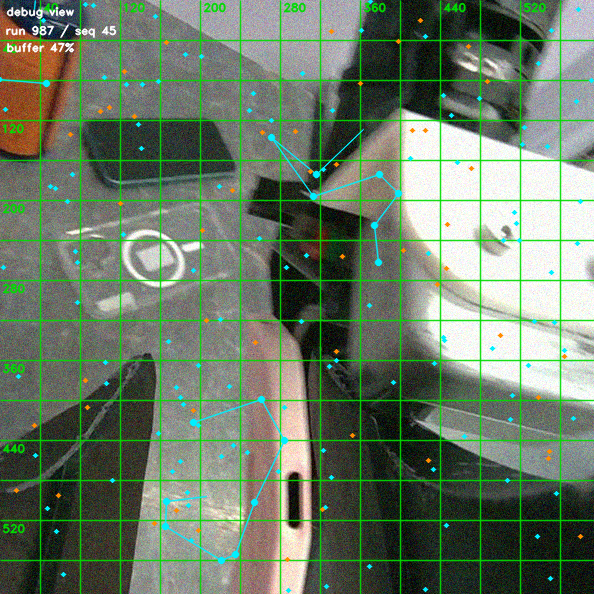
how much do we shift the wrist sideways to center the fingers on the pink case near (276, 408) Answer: 1.4 centimeters right
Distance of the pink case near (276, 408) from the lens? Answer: 17.3 centimeters
